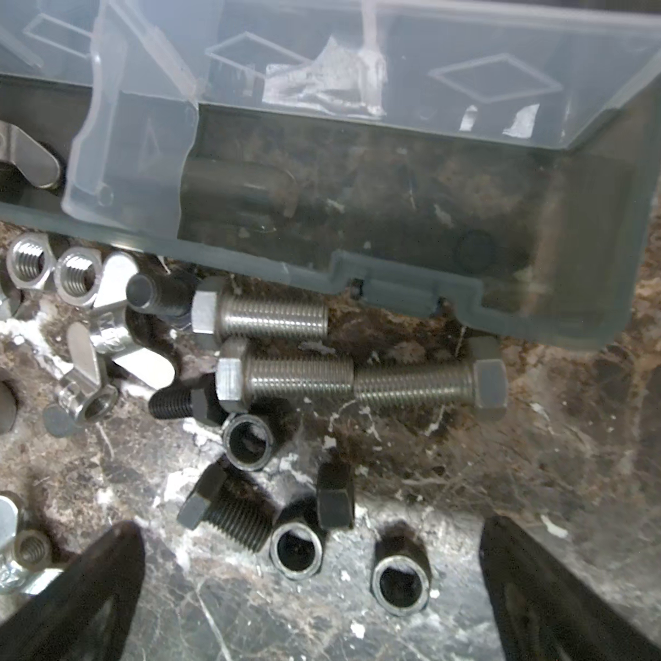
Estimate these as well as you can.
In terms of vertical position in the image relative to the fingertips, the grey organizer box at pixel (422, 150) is further up.
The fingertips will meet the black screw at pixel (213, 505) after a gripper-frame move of 3.6 cm left, 3.1 cm down and 3.5 cm forward.
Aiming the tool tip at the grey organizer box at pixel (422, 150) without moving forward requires 4.4 cm right and 8.0 cm up.
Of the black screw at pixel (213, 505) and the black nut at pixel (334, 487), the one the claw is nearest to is the black nut.
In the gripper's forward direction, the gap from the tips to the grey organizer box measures 9.5 cm.
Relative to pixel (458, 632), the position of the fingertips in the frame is higher.
